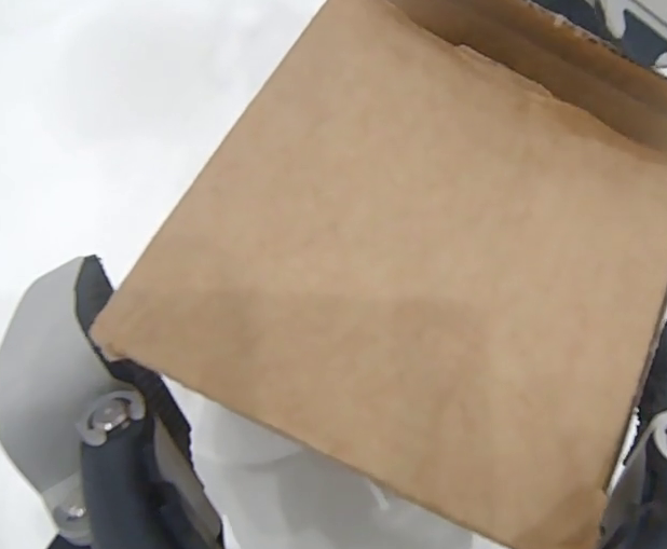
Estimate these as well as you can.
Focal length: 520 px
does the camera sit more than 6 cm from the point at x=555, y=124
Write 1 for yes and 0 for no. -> 1
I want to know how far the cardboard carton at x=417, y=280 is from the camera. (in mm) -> About 79 mm from the camera.
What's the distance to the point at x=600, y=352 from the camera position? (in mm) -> Somewhere near 77 mm.
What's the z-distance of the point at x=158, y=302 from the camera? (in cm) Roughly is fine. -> Close to 8 cm.
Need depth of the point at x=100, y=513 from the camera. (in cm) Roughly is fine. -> That's 7 cm.
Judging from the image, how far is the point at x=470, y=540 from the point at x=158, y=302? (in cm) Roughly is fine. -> Estimated: 11 cm.
